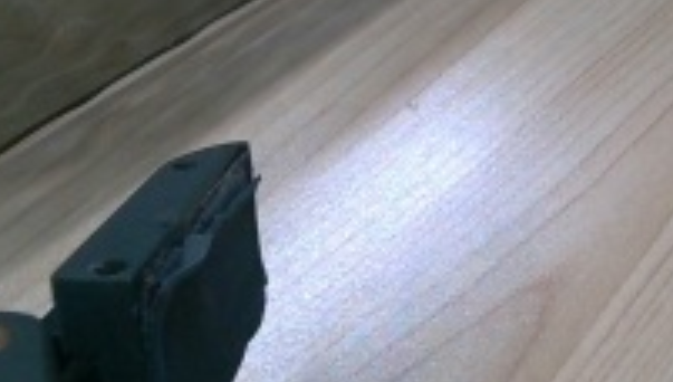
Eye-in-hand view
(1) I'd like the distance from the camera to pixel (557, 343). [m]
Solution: 0.147
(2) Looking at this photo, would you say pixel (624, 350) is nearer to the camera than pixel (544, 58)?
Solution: yes
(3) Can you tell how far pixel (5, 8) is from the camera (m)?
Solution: 0.143
